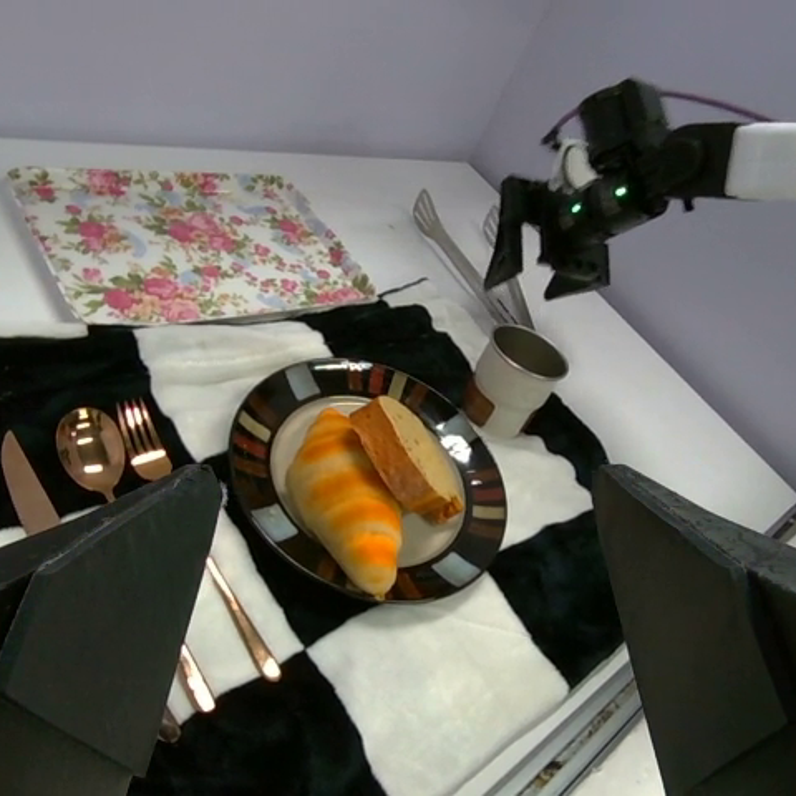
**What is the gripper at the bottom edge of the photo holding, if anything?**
The gripper is open and holding nothing.

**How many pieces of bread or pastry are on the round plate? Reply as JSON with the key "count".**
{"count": 2}

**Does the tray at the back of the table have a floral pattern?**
Yes, it does.

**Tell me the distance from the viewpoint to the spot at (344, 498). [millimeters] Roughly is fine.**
About 426 mm.

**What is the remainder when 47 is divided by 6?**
The remainder is 5, because 6 times 7 is 42.

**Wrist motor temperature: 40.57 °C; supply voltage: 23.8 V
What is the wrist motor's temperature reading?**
40.57 °C

